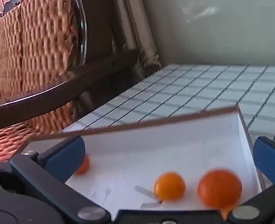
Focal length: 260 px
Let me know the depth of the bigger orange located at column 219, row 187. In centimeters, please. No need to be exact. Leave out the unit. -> 22
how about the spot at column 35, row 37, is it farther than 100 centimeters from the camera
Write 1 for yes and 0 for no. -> 0
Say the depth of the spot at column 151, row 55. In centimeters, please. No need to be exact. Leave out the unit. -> 75
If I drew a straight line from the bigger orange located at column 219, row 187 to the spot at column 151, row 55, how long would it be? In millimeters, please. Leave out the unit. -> 576
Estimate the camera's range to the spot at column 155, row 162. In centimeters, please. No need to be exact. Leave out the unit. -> 34
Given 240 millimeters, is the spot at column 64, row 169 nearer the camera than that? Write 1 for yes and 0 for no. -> 1
